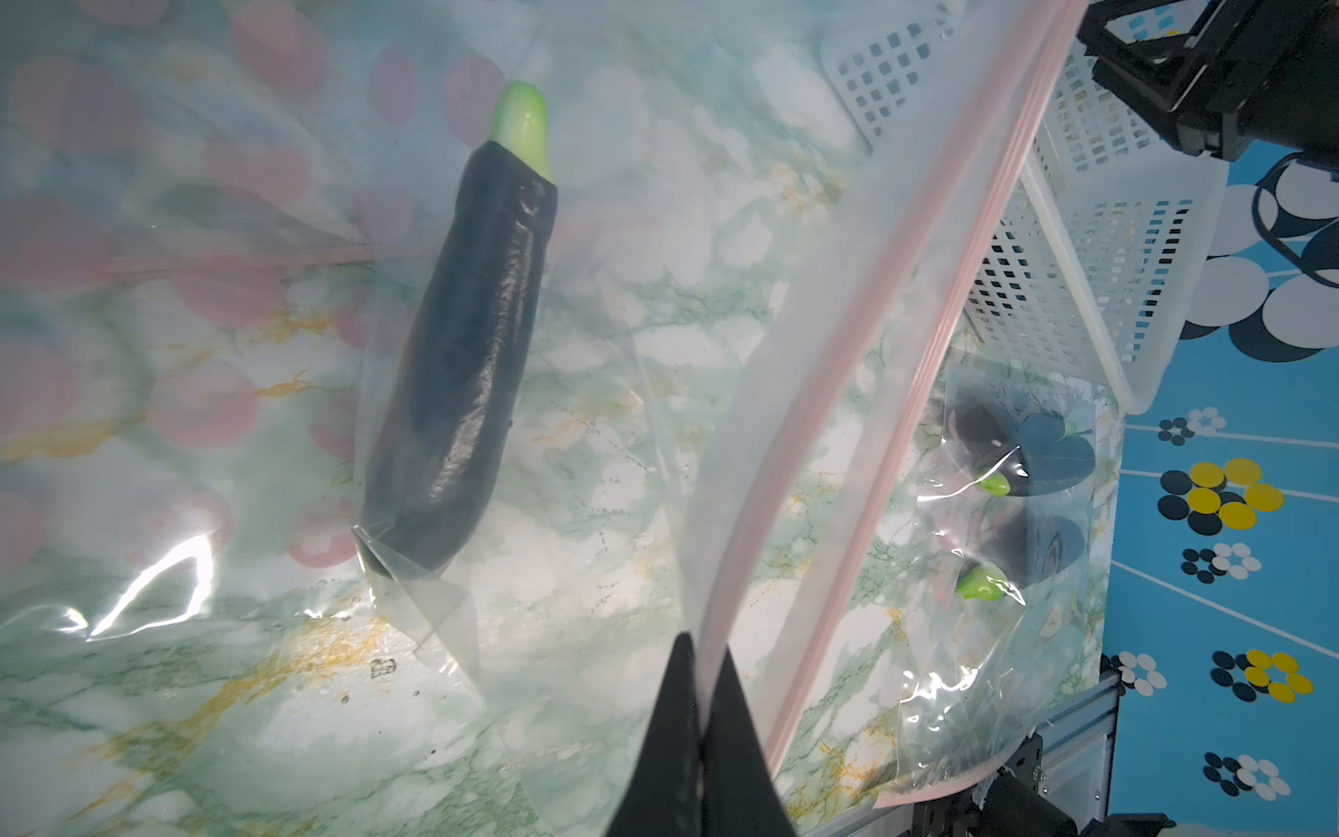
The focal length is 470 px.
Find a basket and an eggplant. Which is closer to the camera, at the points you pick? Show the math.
Basket: pixel (1081, 294), depth ≈ 26.9 cm
Eggplant: pixel (434, 460), depth ≈ 16.2 cm
Compare the depths: 16.2 < 26.9
Answer: eggplant
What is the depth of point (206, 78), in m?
0.16
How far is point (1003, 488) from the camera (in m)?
0.39
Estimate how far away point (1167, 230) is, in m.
0.39
